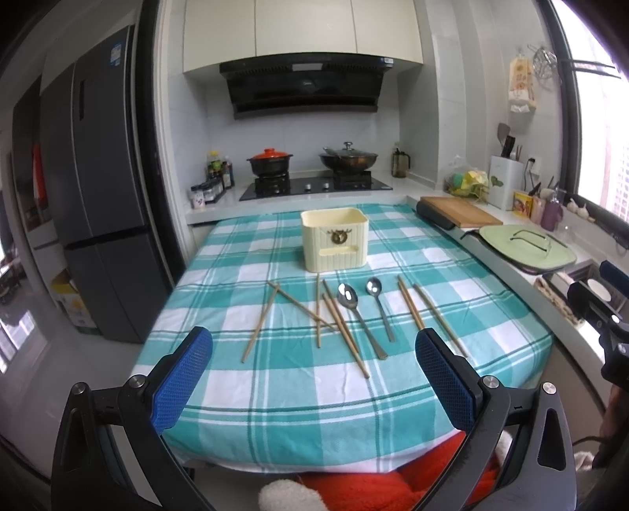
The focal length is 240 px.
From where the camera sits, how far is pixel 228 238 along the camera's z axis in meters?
0.839

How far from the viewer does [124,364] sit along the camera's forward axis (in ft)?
3.697

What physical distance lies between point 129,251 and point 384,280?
45.61 inches

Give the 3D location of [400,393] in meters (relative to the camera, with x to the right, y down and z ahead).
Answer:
(0.129, 0.194, 0.300)

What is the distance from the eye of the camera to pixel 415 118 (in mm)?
1165

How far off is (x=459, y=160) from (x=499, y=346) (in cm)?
102.8

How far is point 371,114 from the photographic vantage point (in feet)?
4.422

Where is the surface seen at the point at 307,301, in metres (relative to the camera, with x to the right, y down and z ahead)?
(-0.011, 0.088, 0.517)

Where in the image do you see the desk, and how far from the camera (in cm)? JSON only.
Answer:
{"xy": [315, 393], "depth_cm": 31.6}

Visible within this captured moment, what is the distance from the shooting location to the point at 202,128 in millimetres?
1167

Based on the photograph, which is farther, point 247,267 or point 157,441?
point 247,267

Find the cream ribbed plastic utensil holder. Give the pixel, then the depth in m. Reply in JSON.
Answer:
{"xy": [335, 246], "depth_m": 0.582}

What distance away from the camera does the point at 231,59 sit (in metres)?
0.819

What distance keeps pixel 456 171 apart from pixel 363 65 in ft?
2.334

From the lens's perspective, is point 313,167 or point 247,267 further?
point 313,167

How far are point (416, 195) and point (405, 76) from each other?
85.7 cm

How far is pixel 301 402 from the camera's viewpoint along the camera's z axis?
303mm

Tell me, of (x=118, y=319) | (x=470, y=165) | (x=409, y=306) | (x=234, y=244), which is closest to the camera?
(x=409, y=306)

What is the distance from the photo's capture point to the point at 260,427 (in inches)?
10.54
